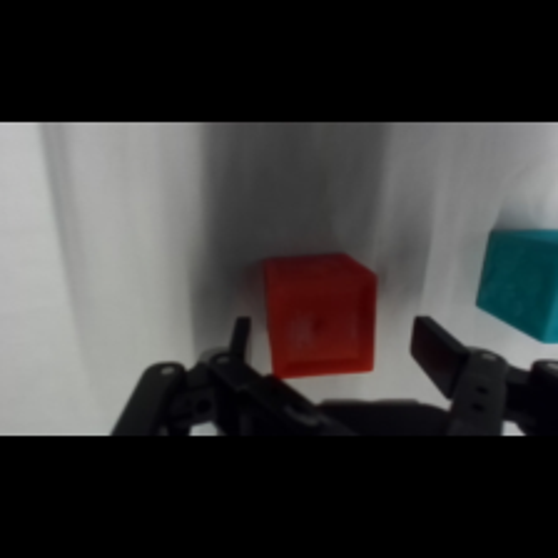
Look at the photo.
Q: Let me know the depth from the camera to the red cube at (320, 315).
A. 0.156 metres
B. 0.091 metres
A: A
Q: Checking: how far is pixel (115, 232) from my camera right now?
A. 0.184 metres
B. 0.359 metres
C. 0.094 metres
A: A
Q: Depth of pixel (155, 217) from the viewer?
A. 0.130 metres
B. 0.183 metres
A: B
